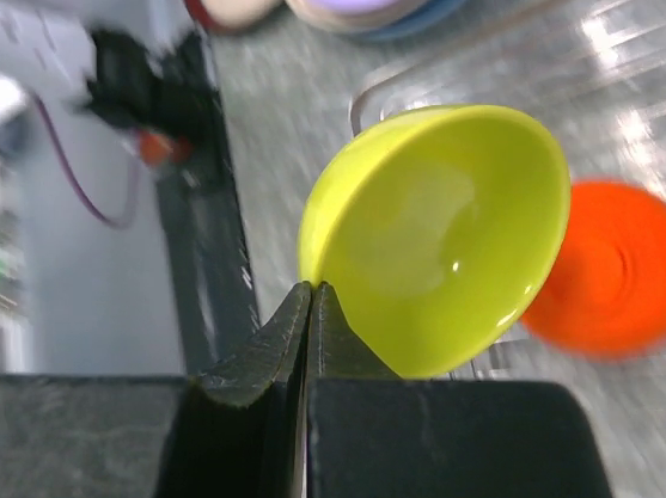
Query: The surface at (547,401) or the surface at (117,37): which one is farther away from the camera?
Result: the surface at (117,37)
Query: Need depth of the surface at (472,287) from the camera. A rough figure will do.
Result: ~20 cm
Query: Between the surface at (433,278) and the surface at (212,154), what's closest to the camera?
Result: the surface at (433,278)
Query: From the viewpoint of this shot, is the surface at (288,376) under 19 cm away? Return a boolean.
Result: true
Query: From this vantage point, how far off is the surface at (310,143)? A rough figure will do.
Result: ~46 cm
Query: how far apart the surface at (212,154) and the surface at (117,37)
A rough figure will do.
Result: ~15 cm
